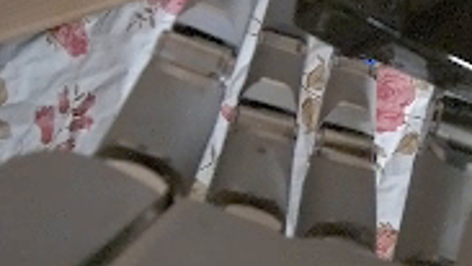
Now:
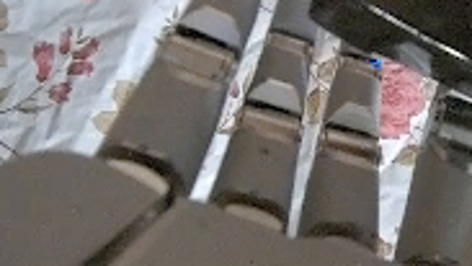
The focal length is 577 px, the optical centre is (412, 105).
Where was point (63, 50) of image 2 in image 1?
[62, 109]
